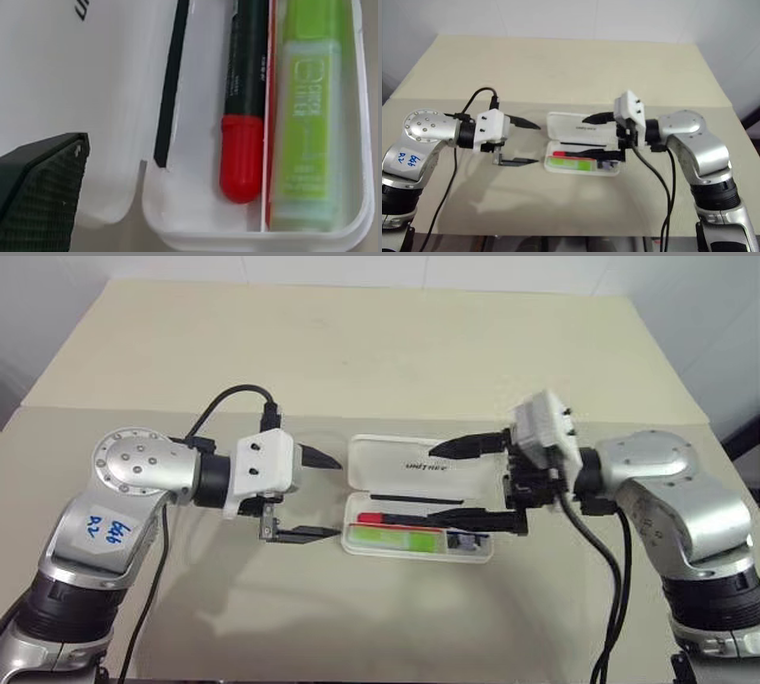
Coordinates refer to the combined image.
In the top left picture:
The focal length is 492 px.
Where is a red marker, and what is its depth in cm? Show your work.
Pixel: (246, 76)
Endpoints: (227, 78), (265, 80)
Span in pixels = sqrt((265 - 227)**2 + (80 - 78)**2) = 38 px
Physical span ~ 1.7 cm
Depth = focal length * physical span / span in pixels = 492 * 1.7 / 38 = 22.0 cm
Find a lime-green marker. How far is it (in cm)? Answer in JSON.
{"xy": [309, 106], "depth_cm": 19.7}
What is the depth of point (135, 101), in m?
0.23
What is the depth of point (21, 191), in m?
0.07
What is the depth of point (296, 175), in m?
0.19
